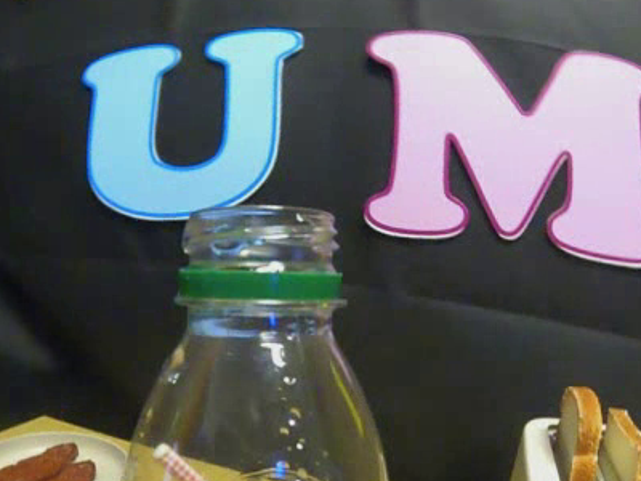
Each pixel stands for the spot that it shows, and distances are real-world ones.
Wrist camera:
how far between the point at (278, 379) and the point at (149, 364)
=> 63.0 cm
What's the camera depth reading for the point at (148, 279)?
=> 66.1 cm
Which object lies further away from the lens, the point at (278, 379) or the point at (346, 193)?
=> The point at (346, 193)
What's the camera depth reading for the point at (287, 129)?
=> 61.9 cm
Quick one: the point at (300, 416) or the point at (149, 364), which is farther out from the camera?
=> The point at (149, 364)
